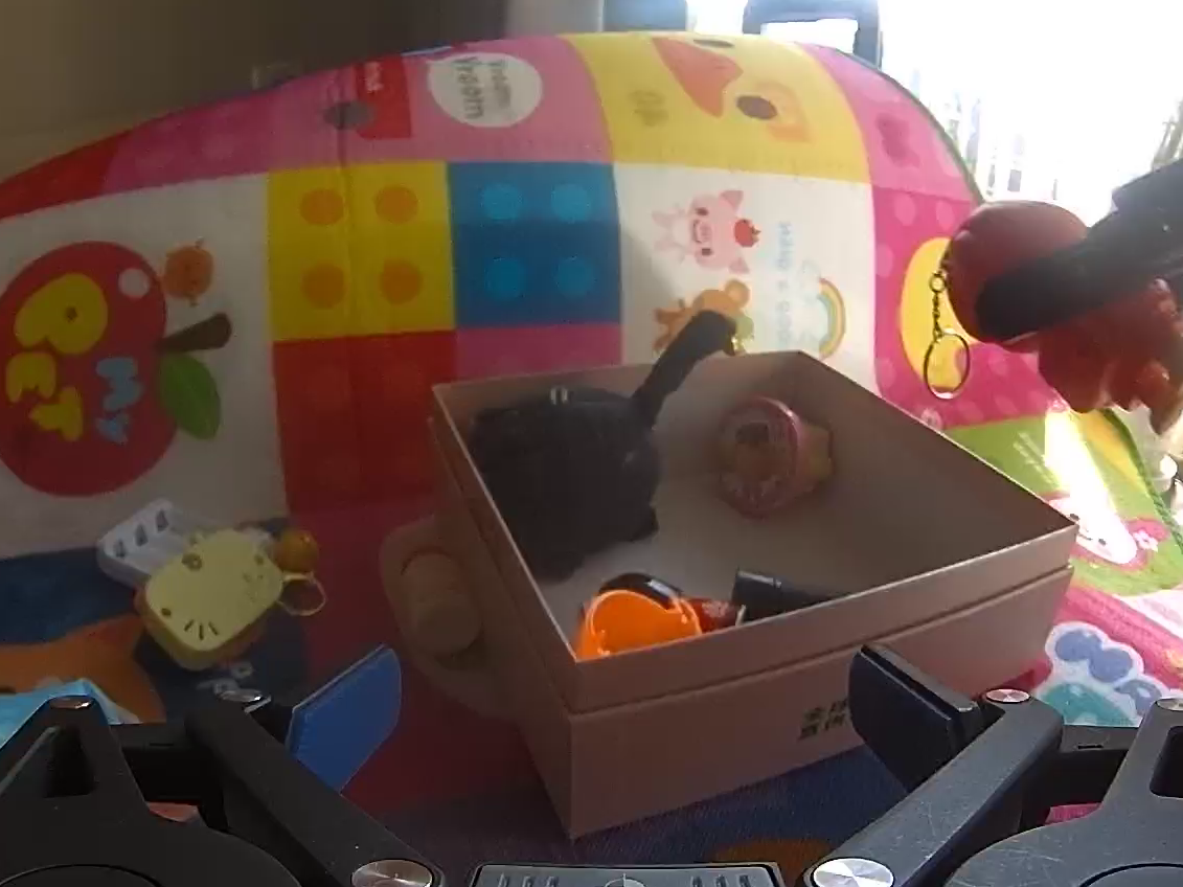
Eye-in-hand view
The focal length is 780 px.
If someone blew on the white blister pack from the side facing the middle of the photo, which way would it drift in the image, left or right?
=> left
If the arm must approach the yellow cat-shaped keychain from the side without crossing over the pink round toy at (766, 453) in the image, should it come from the left or right?
=> left
In the picture, if the white blister pack slid a little to the left, would the sideways gap between the white blister pack and the black plush toy at (577, 463) widen?
=> yes
If you trim the photo inward from its left edge, which gets cut off first, the black plush toy at (577, 463) or the pink round toy at (766, 453)?
=> the black plush toy
From the camera's view, to catch the orange toy at (635, 620) before it topples sideways into the yellow cat-shaped keychain, put the support on its left or right side?
=> left
